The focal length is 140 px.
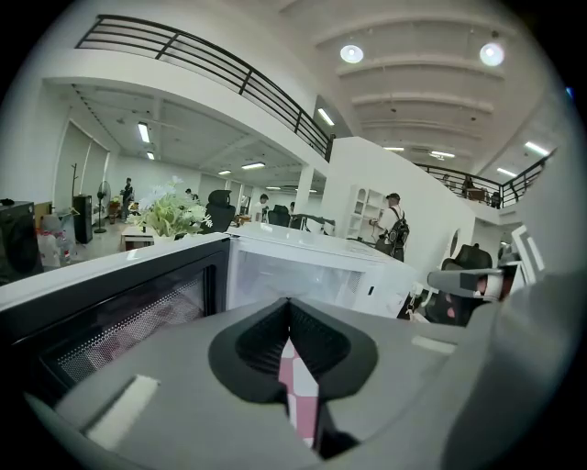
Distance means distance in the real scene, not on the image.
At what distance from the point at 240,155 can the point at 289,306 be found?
13.984ft

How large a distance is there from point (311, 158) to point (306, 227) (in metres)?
1.855

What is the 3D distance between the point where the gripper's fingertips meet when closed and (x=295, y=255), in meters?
0.151

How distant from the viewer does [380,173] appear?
2.741 m

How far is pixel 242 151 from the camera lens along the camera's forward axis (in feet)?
10.629

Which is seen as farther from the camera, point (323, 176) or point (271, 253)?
point (323, 176)

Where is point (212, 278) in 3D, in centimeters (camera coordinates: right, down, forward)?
(-13.3, 7.9, 20.9)

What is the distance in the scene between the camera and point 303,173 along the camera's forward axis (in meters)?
3.355

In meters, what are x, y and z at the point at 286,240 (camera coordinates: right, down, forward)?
(-0.009, 0.018, 0.279)

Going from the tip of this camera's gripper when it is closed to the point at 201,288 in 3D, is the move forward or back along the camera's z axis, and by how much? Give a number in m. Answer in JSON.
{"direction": "forward", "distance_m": 0.089}

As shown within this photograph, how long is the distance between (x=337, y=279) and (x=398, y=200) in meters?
2.388

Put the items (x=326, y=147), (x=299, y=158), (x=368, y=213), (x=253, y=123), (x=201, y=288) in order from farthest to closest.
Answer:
(x=326, y=147), (x=299, y=158), (x=368, y=213), (x=253, y=123), (x=201, y=288)

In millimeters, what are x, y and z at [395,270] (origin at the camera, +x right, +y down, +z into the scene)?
(216, 79, 240)

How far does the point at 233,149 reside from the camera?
3117 millimetres

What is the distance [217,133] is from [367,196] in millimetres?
3436

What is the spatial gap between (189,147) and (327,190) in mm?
4043

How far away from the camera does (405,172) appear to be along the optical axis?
95.78 inches

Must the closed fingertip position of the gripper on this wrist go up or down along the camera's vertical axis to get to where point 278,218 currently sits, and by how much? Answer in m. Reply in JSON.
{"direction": "up", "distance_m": 0.305}

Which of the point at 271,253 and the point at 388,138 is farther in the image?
the point at 388,138

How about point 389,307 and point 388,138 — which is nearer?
point 389,307

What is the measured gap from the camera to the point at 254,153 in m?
3.323

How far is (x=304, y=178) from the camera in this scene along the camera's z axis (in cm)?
335.5

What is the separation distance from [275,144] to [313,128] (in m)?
1.420

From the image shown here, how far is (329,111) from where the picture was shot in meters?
3.525

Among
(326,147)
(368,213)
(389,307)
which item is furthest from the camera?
(326,147)

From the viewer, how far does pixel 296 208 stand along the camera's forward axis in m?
3.377

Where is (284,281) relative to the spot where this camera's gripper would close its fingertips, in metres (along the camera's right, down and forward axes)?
(-0.032, 0.138, 0.405)
